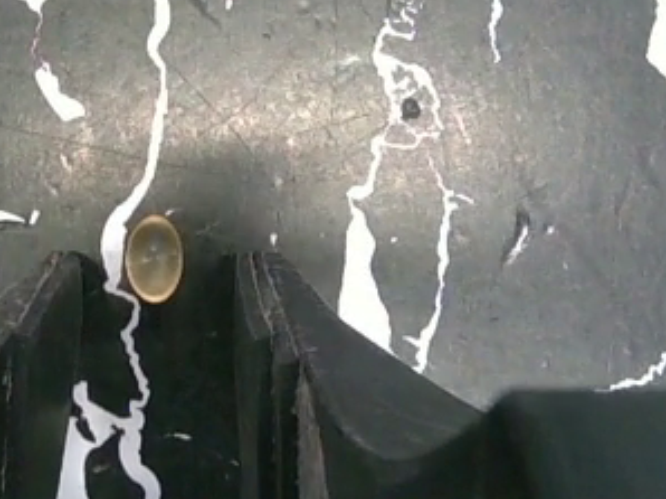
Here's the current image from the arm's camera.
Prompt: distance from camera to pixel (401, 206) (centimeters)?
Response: 15.7 cm

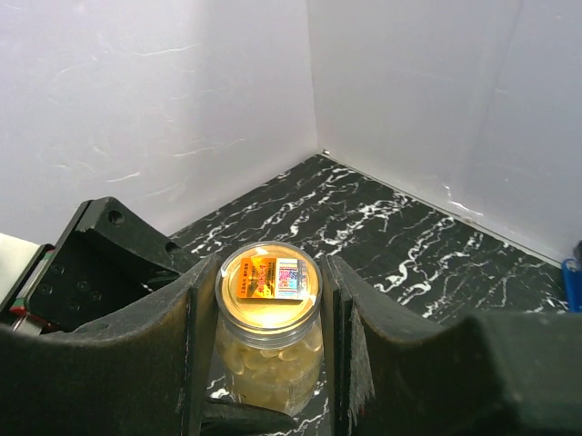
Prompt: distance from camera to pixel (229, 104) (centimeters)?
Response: 72.7 cm

